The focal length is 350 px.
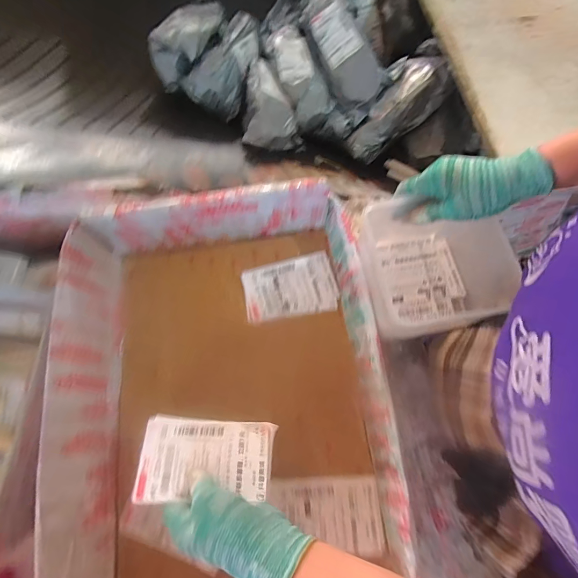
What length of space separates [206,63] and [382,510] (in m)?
0.86

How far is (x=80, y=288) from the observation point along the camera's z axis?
0.44 metres

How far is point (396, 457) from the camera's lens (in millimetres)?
383

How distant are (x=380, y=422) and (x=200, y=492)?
0.21 m

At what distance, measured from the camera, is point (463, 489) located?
0.36 m

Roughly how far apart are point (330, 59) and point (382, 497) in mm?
864

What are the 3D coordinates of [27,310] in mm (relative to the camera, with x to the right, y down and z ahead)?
(-370, 31, 490)

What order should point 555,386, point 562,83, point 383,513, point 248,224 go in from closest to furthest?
point 555,386, point 383,513, point 248,224, point 562,83

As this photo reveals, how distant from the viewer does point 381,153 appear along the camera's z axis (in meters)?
0.87

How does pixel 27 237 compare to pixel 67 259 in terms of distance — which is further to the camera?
pixel 27 237

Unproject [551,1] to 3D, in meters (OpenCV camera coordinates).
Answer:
(0.549, -0.602, 0.725)

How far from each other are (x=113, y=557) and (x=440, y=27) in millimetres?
1047

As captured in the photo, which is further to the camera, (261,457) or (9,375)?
(9,375)

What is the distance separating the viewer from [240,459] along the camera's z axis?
36.9 cm

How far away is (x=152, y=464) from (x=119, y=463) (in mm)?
123

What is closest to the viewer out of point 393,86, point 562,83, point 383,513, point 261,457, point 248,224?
point 261,457

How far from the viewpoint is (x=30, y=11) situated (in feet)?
2.71

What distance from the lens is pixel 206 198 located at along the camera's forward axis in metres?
0.45

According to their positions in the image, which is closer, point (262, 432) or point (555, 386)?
point (555, 386)

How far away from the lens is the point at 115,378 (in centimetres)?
46.8

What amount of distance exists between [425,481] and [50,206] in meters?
0.64

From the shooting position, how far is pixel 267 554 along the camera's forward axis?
0.883ft

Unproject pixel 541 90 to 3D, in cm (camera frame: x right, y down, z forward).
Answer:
(47.2, -37.1, 64.8)
